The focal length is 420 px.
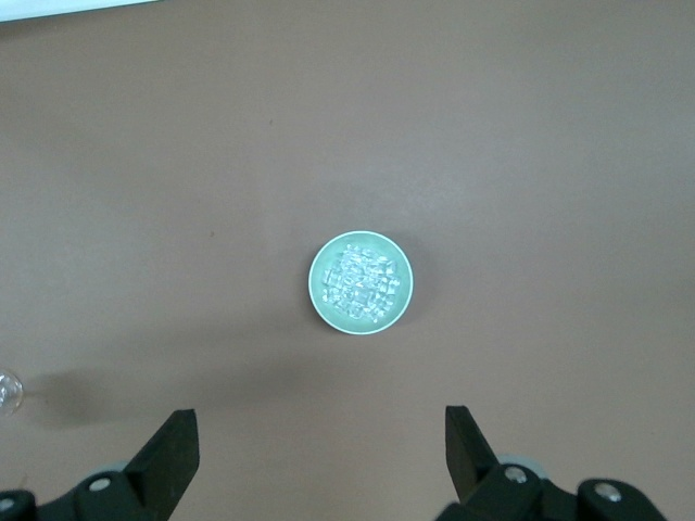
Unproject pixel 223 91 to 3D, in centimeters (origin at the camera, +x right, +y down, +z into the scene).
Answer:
(-17.6, -23.7, 58.2)

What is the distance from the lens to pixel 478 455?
114 mm

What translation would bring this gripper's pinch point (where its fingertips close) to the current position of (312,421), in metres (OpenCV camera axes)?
(-0.044, 0.170, 0.440)

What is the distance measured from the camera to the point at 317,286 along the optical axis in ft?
1.864

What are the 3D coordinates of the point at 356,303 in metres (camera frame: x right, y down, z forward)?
(0.009, 0.056, 0.575)

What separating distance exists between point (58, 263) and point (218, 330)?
246 millimetres

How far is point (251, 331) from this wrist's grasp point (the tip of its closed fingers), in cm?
45.4

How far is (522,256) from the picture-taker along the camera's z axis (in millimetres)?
597

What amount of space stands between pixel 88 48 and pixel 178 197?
0.239 meters

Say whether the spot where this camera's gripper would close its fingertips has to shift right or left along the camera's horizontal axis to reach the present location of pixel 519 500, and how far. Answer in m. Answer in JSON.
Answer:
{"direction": "right", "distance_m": 0.049}

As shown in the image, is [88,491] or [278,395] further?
[278,395]

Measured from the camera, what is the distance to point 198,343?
0.597 m

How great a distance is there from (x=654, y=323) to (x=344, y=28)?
611 mm

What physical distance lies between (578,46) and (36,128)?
0.768 m

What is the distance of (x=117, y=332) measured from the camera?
0.595 m

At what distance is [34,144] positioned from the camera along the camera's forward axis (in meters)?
0.582

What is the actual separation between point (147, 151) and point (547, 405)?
0.677 metres

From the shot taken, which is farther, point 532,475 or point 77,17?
point 77,17

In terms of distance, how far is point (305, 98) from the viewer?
1.915ft

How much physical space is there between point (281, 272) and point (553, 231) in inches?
15.36

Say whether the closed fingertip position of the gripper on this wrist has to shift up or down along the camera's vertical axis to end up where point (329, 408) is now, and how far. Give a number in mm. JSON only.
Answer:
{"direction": "down", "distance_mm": 151}

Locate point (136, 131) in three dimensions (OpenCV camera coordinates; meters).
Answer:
(-0.298, -0.182, 0.583)

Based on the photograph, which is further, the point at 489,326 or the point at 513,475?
the point at 489,326

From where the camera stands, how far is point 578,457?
61.0 cm

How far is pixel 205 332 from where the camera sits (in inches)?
23.47
